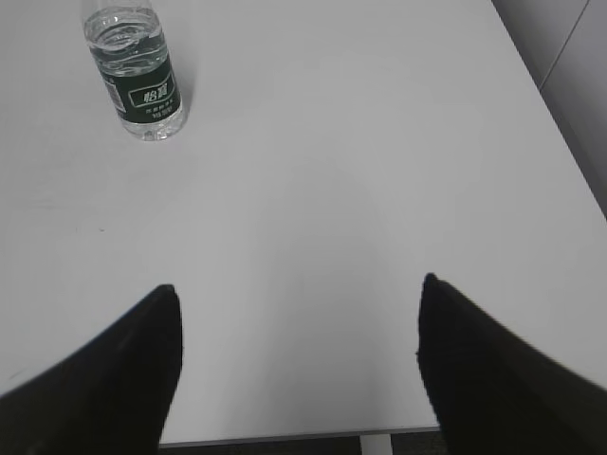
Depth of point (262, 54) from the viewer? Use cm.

Around 53.2 cm.

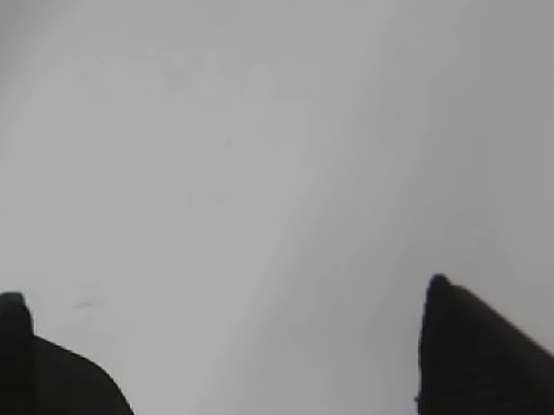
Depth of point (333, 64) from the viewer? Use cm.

Around 44.5 cm.

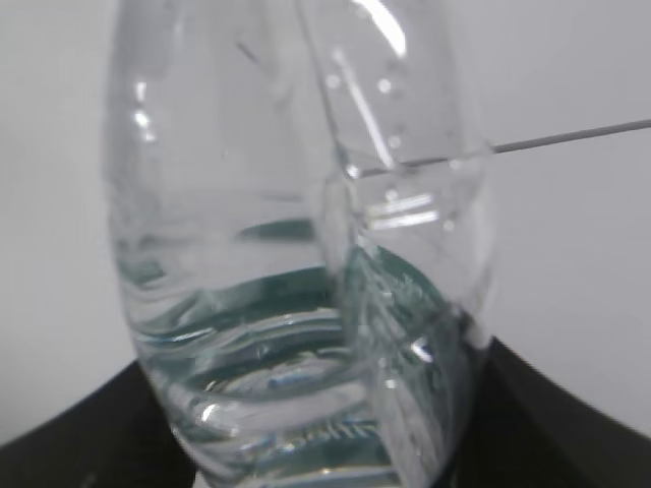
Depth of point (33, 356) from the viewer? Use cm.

Around 26.9 cm.

